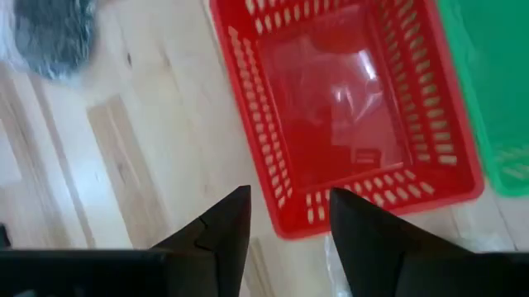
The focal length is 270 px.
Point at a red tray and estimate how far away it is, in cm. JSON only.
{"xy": [339, 63], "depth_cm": 19.5}
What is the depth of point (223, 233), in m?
0.066
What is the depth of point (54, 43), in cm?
22.5
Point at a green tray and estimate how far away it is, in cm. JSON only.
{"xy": [485, 24], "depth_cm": 17.8}
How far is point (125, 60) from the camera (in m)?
0.226
